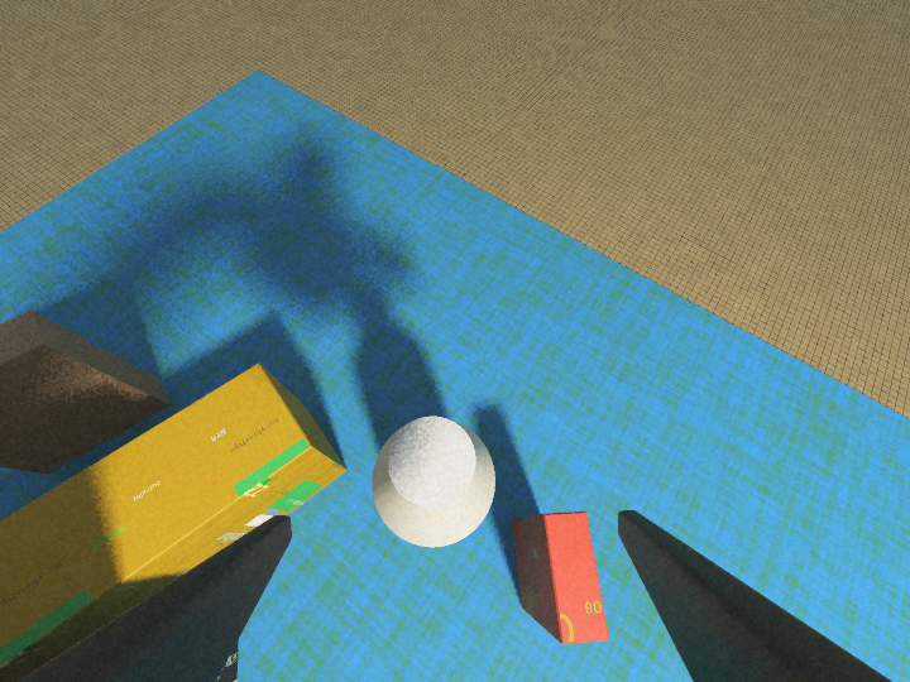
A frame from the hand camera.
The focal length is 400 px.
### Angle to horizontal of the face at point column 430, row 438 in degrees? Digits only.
0

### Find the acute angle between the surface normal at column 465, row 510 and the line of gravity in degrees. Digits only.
66

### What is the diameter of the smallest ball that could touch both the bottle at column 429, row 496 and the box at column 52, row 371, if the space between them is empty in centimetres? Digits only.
18.9

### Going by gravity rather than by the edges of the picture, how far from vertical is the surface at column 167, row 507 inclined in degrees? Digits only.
90

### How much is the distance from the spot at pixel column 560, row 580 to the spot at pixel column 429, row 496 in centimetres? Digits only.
9.9

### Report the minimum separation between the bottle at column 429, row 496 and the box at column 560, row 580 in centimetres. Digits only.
2.8

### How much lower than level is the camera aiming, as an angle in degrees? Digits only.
64

